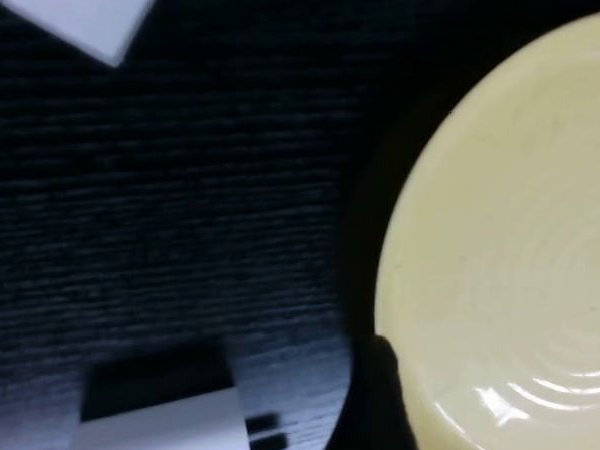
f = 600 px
### Say whether point (x=255, y=199) is located less than 0.09 metres from the camera that shot this.
no

### Let me know the depth of point (x=26, y=268).
Point (x=26, y=268) sits 0.195 metres from the camera.

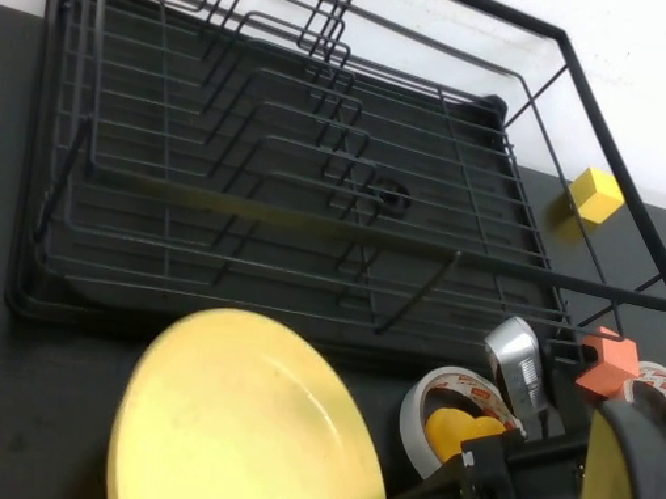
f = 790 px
### Say whether point (x=72, y=426) is located less than 0.9 metres from the camera that shot this.
yes

### Let me know the depth of point (x=637, y=425).
Point (x=637, y=425) sits 0.100 metres from the camera.

